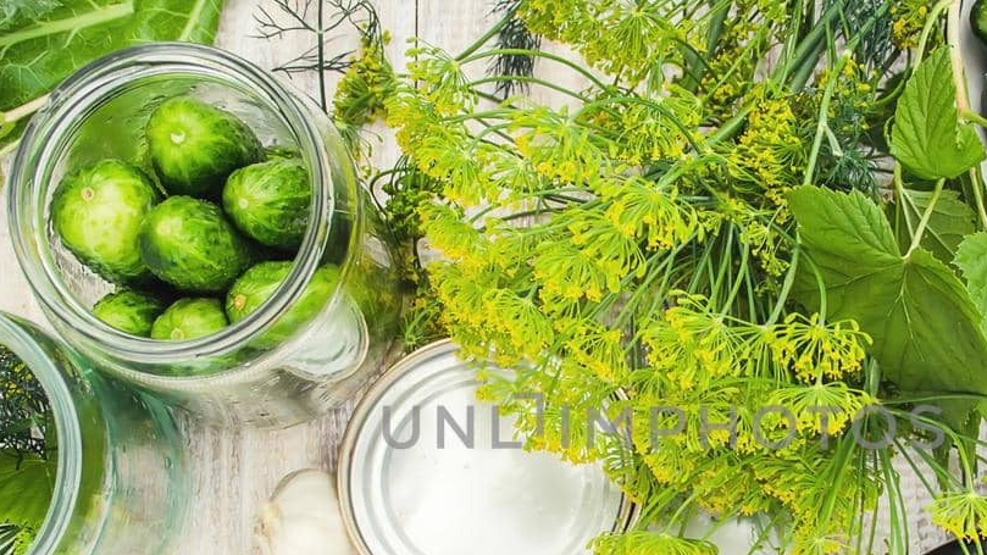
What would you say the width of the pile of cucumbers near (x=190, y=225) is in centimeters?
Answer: I'd estimate 6.9 cm.
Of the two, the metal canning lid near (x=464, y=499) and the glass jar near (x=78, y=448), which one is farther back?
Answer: The metal canning lid, it's more distant.
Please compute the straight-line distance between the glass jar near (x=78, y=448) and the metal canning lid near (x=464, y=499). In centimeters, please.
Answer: Best guess: 13.3 cm.
